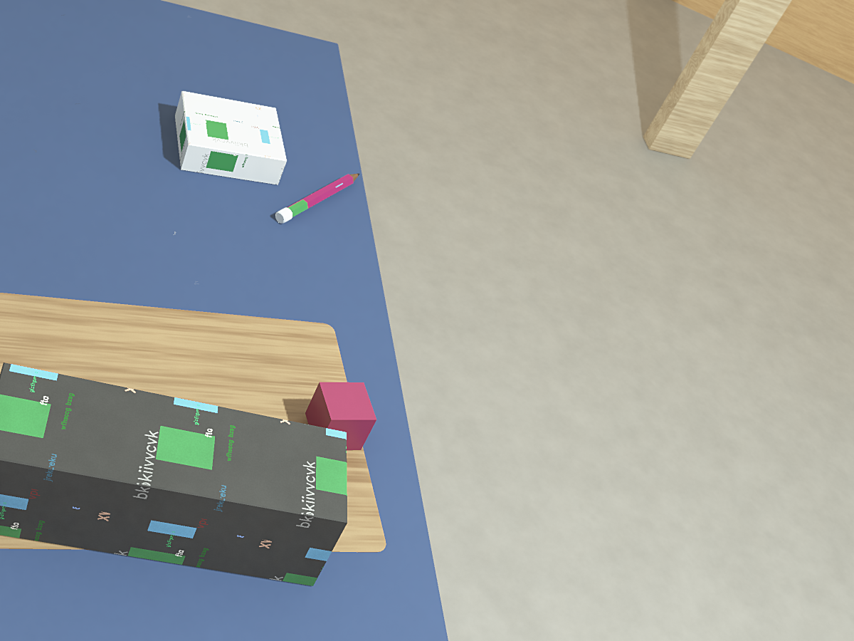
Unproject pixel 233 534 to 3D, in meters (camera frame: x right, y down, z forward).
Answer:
(-0.112, 0.124, 0.683)

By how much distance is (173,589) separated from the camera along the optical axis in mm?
688

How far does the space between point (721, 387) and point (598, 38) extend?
125.9cm

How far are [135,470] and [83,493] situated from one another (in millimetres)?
31

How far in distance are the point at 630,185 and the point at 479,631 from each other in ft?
4.307

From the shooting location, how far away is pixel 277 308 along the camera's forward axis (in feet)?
2.917

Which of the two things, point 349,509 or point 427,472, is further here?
point 427,472

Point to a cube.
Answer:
[343,411]

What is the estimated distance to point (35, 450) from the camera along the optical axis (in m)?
0.637

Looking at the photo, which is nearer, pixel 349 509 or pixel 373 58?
pixel 349 509

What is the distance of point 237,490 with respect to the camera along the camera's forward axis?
668 millimetres

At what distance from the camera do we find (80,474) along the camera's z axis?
2.093 feet

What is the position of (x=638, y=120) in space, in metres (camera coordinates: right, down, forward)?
(0.520, -0.492, 2.889)

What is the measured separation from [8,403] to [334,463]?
0.190m

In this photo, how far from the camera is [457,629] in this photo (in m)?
1.620

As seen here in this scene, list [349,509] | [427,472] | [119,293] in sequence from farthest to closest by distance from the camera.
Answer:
[427,472] > [119,293] > [349,509]

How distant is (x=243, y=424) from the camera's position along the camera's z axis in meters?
0.704

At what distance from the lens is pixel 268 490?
67.6 centimetres
